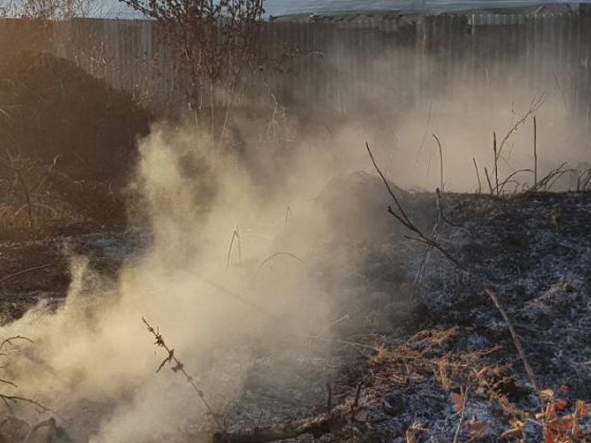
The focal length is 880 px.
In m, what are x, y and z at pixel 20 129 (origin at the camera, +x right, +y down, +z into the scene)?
(-3.69, -1.24, 12.04)

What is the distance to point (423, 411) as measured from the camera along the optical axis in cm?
411

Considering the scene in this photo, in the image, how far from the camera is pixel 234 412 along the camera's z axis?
428 cm

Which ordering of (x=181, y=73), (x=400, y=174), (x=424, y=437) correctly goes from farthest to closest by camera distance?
(x=400, y=174) → (x=181, y=73) → (x=424, y=437)

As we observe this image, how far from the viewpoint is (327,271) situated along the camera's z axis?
6083mm

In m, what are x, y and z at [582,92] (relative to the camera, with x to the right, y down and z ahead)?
(4.55, -2.05, 13.76)

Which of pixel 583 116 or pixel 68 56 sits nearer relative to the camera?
pixel 583 116

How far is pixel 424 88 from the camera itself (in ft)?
50.8

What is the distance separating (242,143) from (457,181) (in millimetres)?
3073

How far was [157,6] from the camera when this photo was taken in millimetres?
7700

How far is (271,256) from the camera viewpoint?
236 inches

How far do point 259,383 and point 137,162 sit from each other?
7.46 metres

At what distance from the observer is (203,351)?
196 inches

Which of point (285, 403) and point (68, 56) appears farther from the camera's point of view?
point (68, 56)

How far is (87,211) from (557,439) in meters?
7.63

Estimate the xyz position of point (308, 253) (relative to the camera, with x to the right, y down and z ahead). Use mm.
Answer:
(93, 229, 6337)

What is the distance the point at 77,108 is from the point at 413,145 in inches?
188

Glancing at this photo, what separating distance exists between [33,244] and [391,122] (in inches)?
317

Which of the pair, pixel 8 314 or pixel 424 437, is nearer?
pixel 424 437

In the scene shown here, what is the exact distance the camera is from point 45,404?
4.34m

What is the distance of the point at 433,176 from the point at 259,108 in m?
5.69

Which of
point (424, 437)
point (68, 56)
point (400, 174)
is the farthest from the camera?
point (68, 56)

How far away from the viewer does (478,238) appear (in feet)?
20.9
